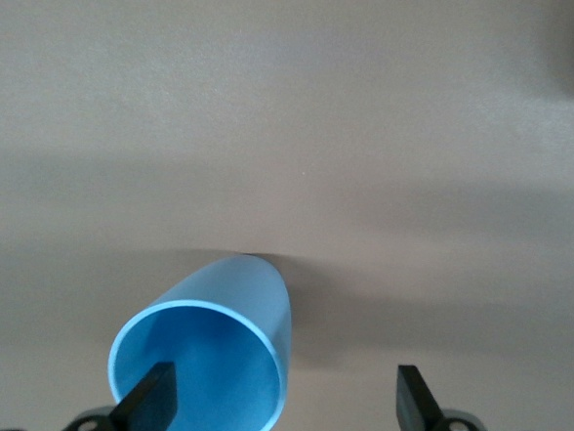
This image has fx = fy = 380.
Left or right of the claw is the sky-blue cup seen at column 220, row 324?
Left, no doubt.
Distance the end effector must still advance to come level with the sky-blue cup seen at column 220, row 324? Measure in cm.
Still 9.6 cm.
